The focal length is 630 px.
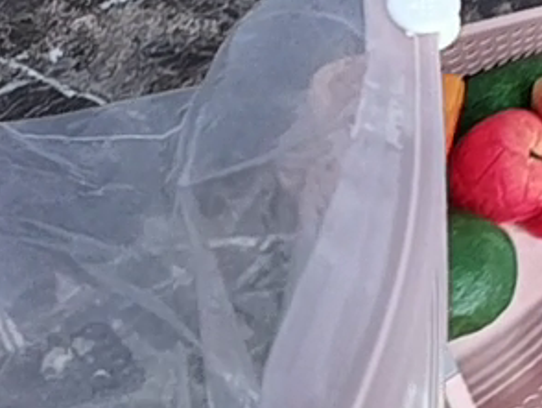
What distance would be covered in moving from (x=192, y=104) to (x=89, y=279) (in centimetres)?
10.8

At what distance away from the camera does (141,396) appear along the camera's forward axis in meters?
0.265

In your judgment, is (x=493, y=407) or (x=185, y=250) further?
(x=493, y=407)

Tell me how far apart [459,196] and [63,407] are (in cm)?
23.3

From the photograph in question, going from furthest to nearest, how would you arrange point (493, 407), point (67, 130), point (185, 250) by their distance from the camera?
1. point (493, 407)
2. point (67, 130)
3. point (185, 250)

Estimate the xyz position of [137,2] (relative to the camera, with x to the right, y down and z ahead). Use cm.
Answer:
(-7.8, -11.6, 34.9)

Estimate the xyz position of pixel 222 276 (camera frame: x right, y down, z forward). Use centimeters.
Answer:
(-2.2, 3.2, 27.8)

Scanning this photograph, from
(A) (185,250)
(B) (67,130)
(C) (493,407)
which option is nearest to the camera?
(A) (185,250)

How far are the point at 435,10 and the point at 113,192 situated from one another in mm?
211

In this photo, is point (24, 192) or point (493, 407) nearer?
point (24, 192)

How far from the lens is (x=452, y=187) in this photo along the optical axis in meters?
0.346

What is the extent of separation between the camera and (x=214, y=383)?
0.263 m

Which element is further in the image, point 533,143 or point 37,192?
point 533,143

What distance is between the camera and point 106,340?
0.896ft

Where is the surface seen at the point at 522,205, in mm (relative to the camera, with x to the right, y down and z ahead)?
(136, 1, 325)

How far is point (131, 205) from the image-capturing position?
302mm

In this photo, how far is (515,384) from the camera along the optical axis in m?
0.342

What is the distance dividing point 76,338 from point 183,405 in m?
0.057

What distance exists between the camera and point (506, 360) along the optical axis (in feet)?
1.161

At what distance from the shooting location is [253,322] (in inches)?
10.48

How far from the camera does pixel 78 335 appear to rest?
0.896 feet

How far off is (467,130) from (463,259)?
3.85 inches

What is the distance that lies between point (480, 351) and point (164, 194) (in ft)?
0.663
